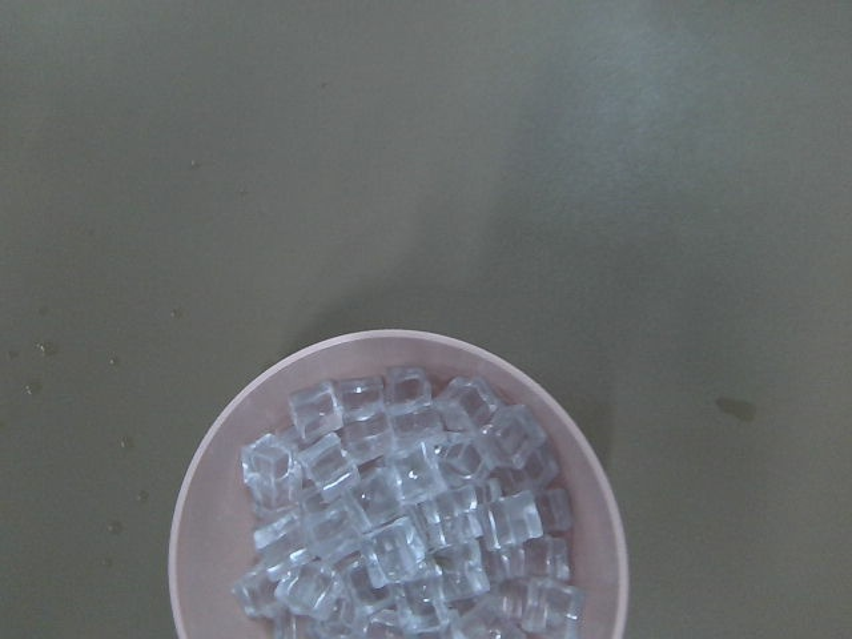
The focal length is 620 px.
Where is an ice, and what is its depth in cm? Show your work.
Location: (314, 406)
Endpoints: (307, 389), (324, 434)
Size in the image = sqrt((324 - 307)^2 + (434 - 389)^2) = 48 px
Actual size: about 2.5 cm
Depth = focal length * actual size / size in the image = 620 * 2.5 / 48 = 32.3 cm
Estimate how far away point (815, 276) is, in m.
0.351
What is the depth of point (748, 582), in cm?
33.3
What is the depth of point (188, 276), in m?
0.402
